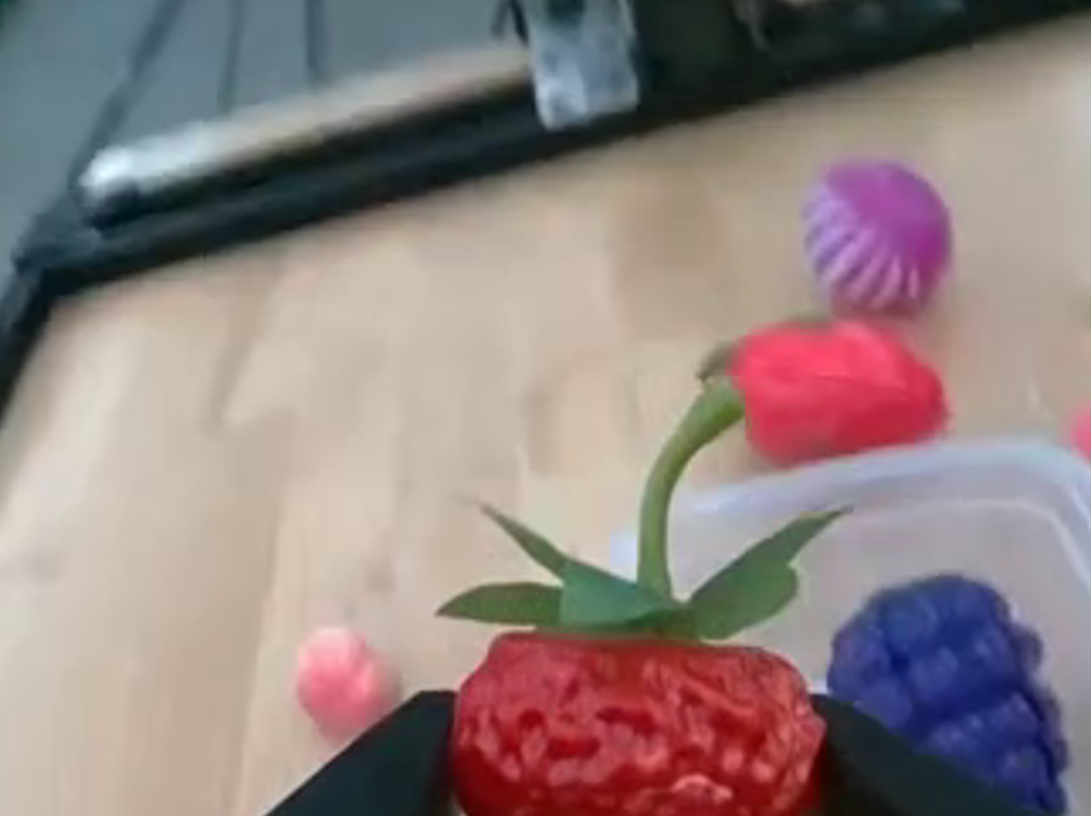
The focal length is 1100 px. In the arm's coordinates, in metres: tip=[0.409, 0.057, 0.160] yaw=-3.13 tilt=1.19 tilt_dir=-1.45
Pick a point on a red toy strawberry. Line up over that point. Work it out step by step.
Red toy strawberry: at (638, 736)
Going straight down, the gripper lands at: (638, 755)
Gap right in the image ≈ 0.004 m
Gap up in the image ≈ -0.012 m
Image right, in the arm's axes = (cos(yaw), sin(yaw)) = (cos(-3.13), sin(-3.13)) = (-1.000, -0.012)
Image up, in the arm's axes = (-sin(yaw), cos(yaw)) = (0.012, -1.000)
Move = gap right * image right + gap up * image up = 0.004 * (-1.000, -0.012) + (-0.012) * (0.012, -1.000) = (-0.004, 0.012) m
New position = tip + move = (0.409, 0.057) + (-0.004, 0.012) = (0.405, 0.069) m
Distance to move = sqrt((-0.004)^2 + 0.012^2) = 0.013 m
Lined up already (within 0.02 m)? 0.013 < 0.02, so yes
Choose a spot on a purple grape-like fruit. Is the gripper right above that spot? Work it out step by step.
Purple grape-like fruit: at (930, 655)
Going straight down, the gripper lands at: (638, 755)
Gap right in the image ≈ 0.050 m
Gap up in the image ≈ 0.101 m
Image right, in the arm's axes = (cos(yaw), sin(yaw)) = (cos(-3.13), sin(-3.13)) = (-1.000, -0.012)
Image up, in the arm's axes = (-sin(yaw), cos(yaw)) = (0.012, -1.000)
Move = gap right * image right + gap up * image up = 0.050 * (-1.000, -0.012) + 0.101 * (0.012, -1.000) = (-0.049, -0.102) m
New position = tip + move = (0.409, 0.057) + (-0.049, -0.102) = (0.360, -0.045) m
Distance to move = sqrt((-0.049)^2 + (-0.102)^2) = 0.113 m
Lined up (within 0.02 m)? 0.113 >= 0.02, so no
